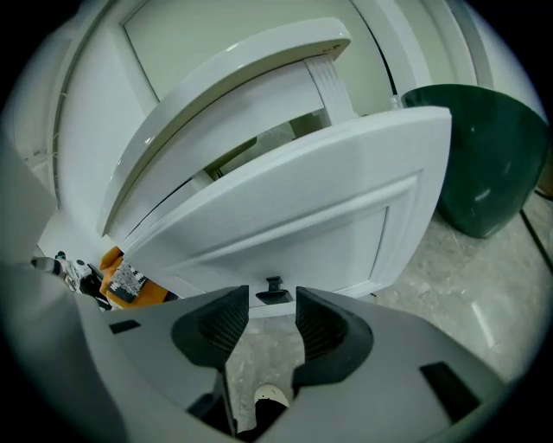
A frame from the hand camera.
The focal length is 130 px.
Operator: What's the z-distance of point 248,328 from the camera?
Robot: 53.4 cm
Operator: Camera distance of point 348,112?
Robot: 16.3 cm
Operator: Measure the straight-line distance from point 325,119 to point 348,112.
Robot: 4.2 cm
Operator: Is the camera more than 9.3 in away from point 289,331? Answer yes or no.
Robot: yes
